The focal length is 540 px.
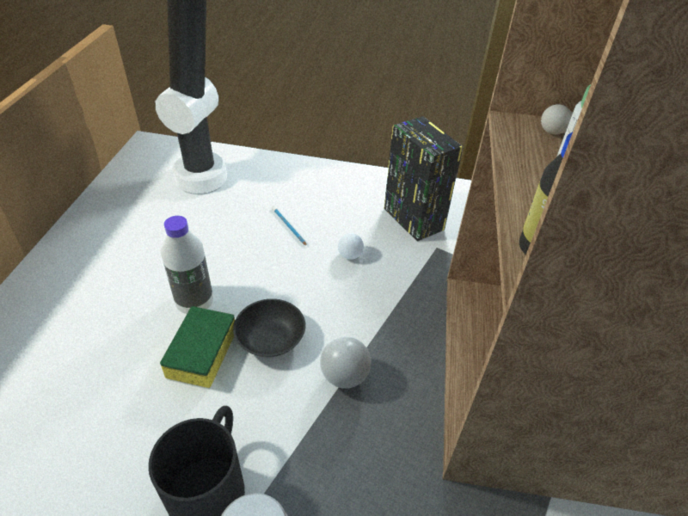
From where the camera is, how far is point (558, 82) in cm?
61.3

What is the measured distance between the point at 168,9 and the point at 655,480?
85.3 cm

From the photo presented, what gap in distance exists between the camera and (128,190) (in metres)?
0.999

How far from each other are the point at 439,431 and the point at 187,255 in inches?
15.66

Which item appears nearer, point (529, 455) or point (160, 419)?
point (529, 455)

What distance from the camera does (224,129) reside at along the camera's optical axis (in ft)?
9.267

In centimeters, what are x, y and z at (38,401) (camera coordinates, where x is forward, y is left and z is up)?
(69.3, 39.0, -18.3)

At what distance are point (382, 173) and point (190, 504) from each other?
2.324 ft

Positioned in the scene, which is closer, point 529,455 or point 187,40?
point 529,455

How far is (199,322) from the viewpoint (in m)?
0.746

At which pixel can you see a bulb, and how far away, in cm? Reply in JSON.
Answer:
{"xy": [555, 119], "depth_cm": 59.4}

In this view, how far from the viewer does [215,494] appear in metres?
0.533

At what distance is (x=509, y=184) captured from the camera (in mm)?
547

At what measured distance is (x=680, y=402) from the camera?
468 millimetres

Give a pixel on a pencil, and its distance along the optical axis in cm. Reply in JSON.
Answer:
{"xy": [289, 225], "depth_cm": 93.6}

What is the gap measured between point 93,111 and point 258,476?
71.7cm

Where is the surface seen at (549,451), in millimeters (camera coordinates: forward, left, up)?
(558, -210, -198)

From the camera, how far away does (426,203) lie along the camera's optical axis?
871 millimetres

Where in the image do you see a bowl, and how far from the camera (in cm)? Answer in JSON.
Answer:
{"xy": [269, 328], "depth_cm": 78.3}

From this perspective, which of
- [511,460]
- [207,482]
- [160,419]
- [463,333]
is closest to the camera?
[511,460]

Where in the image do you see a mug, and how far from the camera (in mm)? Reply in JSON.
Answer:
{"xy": [197, 466], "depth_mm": 637}
